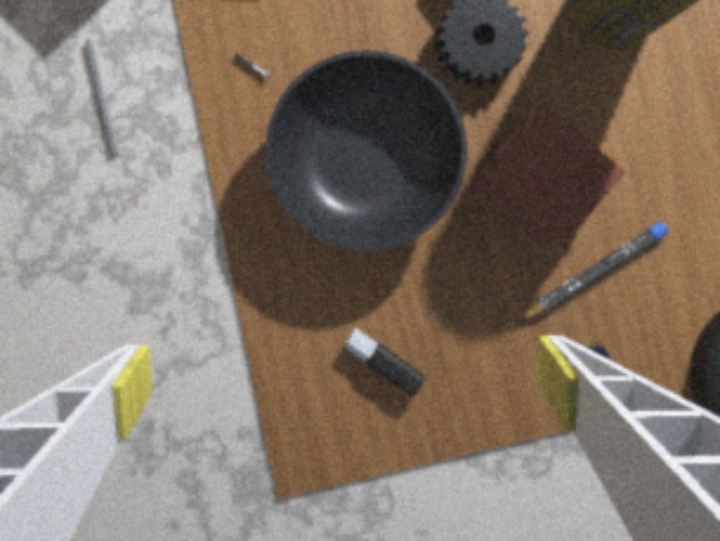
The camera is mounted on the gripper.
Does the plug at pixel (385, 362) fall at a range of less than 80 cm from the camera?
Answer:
Yes
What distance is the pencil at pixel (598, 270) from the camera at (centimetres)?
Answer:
Depth: 40.0 cm.
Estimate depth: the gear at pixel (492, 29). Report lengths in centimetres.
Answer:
Around 38.6 cm.
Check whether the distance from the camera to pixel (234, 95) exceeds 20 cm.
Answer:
Yes
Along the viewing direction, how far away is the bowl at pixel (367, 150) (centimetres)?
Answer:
It's roughly 39.5 cm from the lens.
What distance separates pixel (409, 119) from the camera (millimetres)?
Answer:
The camera is 393 mm from pixel (409, 119).
